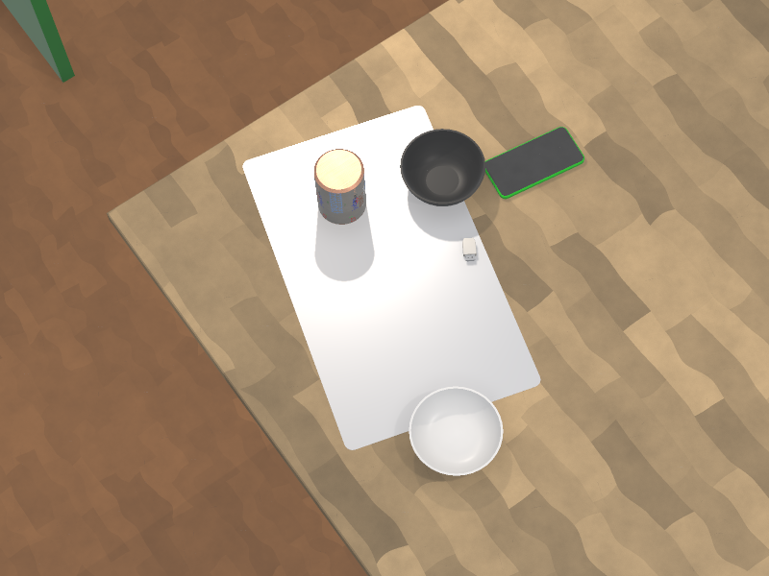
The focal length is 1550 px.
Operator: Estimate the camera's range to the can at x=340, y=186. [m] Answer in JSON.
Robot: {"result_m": 2.24}
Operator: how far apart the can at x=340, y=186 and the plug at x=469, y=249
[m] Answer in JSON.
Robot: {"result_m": 0.22}
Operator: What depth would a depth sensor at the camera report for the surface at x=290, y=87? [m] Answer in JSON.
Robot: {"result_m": 3.48}
